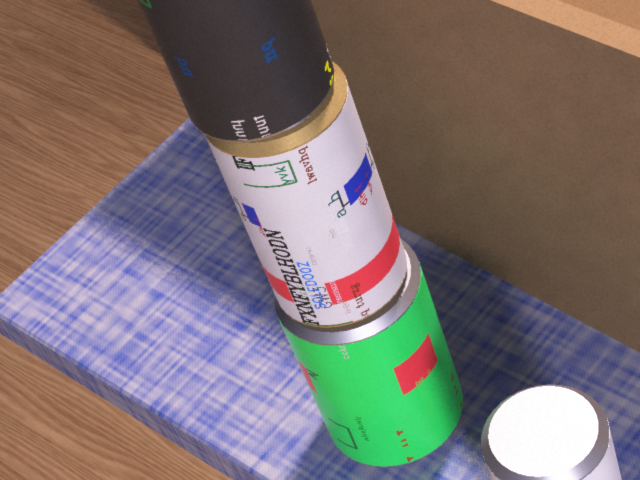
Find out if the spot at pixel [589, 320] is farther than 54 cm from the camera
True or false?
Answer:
True
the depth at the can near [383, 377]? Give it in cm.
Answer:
About 76.2 cm
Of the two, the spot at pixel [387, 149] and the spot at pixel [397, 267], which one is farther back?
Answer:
The spot at pixel [387, 149]
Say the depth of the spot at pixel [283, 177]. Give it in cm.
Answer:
About 67.0 cm
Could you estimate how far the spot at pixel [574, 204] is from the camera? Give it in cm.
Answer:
About 77.1 cm
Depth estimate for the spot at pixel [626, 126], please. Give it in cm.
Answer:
About 69.3 cm
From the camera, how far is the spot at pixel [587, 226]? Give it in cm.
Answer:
About 77.7 cm
